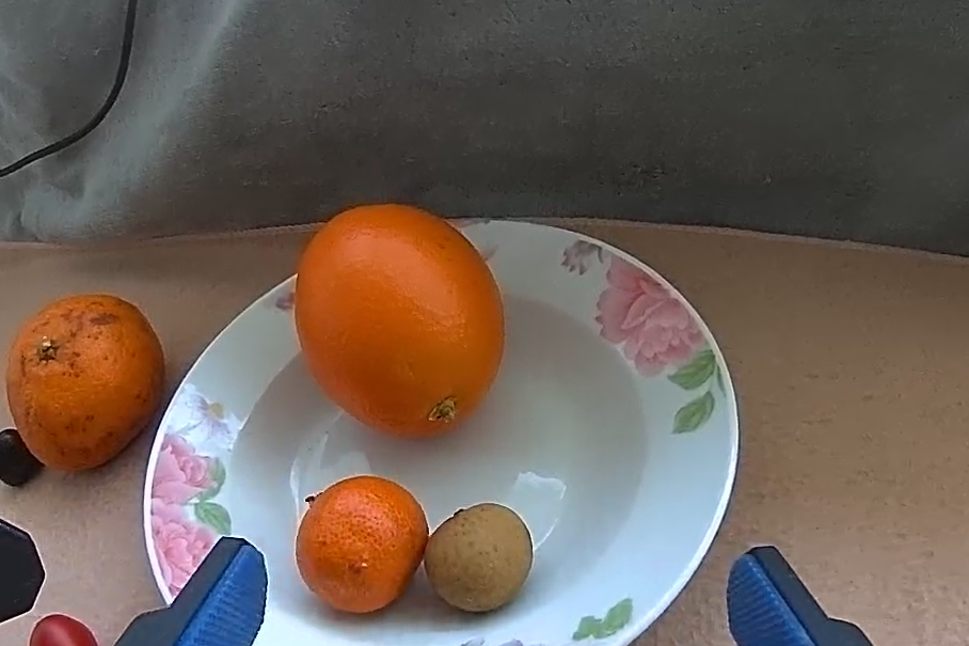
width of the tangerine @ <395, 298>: 6.2 cm
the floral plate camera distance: 19.4 cm
